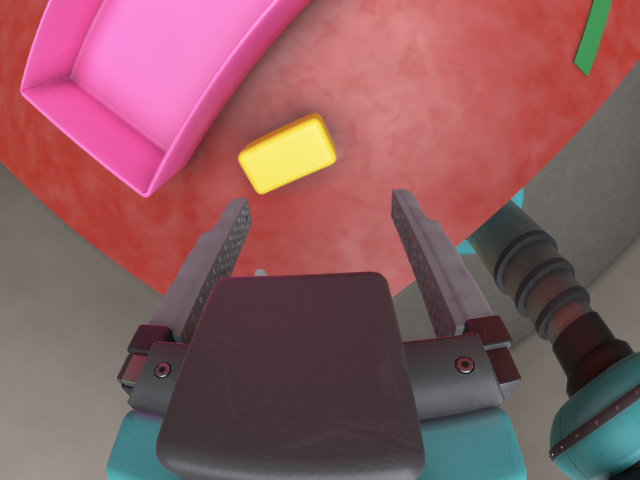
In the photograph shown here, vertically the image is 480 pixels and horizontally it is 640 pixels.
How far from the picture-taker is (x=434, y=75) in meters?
0.27

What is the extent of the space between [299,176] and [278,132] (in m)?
0.05

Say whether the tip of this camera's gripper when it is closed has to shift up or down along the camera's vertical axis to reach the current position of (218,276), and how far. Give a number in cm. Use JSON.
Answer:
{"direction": "down", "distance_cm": 3.4}

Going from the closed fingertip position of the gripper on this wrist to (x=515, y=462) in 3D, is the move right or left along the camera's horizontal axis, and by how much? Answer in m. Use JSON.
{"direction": "right", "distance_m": 0.034}

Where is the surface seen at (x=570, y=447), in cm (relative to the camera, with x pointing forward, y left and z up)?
(20.9, -30.7, -25.5)

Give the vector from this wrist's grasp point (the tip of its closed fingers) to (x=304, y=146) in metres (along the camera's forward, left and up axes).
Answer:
(0.100, 0.014, 0.068)

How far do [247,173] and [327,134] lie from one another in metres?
0.09

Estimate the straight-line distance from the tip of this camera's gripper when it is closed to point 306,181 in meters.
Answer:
0.18

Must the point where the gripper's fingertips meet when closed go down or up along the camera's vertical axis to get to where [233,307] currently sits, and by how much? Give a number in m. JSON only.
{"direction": "down", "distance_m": 0.030}

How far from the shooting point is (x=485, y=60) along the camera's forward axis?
0.831 ft

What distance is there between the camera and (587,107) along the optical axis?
262 millimetres

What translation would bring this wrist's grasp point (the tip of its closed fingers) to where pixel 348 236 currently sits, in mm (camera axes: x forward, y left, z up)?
(210, -36, -15)

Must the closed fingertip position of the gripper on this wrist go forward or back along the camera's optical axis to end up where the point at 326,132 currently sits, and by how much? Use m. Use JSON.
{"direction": "forward", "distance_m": 0.103}

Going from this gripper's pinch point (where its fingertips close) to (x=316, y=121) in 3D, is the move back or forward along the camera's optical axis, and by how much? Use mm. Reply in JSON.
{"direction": "forward", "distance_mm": 90}

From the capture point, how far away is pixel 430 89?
0.910 ft

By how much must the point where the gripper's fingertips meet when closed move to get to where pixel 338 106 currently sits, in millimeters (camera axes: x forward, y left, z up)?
(125, -19, 121)

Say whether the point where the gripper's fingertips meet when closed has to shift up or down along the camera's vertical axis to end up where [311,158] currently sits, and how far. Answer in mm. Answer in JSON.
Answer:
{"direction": "up", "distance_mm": 58}

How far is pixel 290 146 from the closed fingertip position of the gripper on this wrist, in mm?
124

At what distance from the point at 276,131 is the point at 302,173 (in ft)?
0.17

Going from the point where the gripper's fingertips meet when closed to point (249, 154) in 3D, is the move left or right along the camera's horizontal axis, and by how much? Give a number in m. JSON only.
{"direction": "left", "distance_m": 0.067}
